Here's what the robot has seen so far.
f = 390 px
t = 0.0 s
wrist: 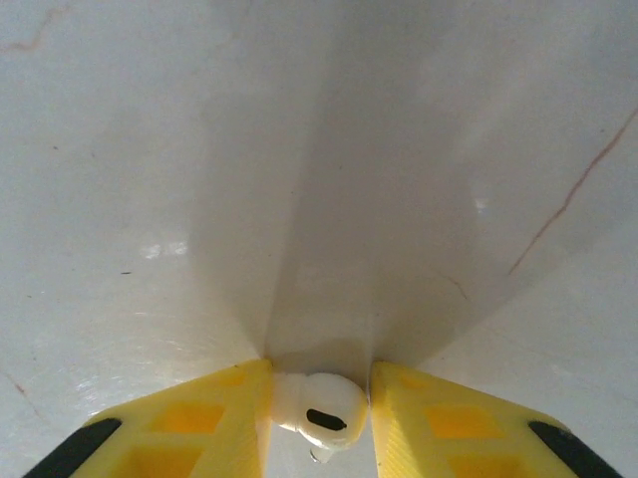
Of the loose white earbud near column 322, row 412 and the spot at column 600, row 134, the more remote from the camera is the loose white earbud near column 322, row 412.
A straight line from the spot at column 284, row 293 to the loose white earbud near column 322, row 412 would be 2.6 centimeters long.
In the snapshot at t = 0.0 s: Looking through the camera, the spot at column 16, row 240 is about 7.4 centimeters away.
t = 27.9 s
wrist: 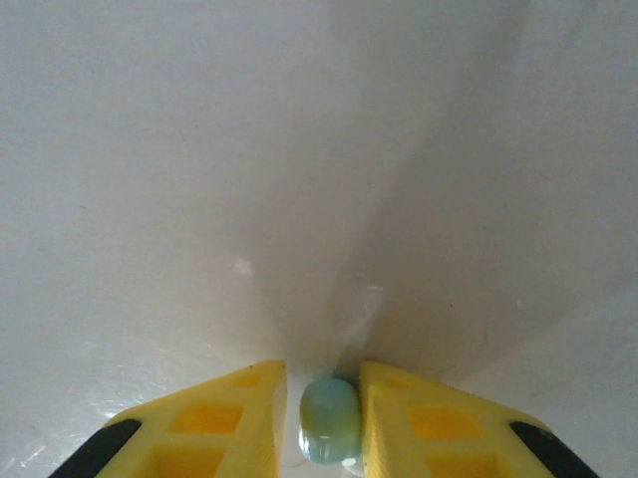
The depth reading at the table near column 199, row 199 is 7.7 centimeters.
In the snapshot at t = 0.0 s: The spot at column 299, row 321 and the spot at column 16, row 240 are 5.7 centimeters apart.
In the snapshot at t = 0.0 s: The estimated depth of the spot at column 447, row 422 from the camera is 6.8 centimeters.
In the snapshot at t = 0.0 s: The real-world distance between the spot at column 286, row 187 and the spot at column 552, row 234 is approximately 4.7 centimeters.
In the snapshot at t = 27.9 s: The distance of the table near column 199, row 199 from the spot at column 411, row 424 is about 5.7 centimeters.
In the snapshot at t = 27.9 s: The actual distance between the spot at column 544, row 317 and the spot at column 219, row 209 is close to 6.6 centimeters.
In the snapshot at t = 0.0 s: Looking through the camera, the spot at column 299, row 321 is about 8.2 centimeters away.
